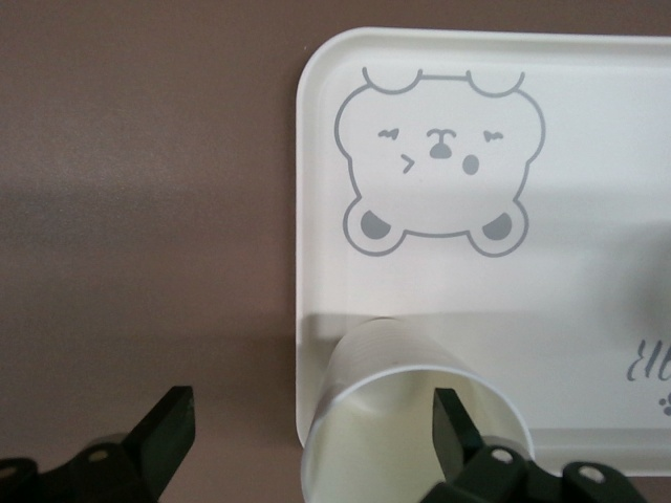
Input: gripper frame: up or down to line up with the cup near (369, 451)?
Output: Go down.
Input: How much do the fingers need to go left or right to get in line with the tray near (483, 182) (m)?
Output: It comes to 0.083 m right.
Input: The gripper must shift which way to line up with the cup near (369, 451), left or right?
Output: Right, as far as I can tell.
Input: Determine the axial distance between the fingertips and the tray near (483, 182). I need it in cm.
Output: 4.7 cm ahead.
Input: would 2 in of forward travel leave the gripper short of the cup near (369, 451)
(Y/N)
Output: N
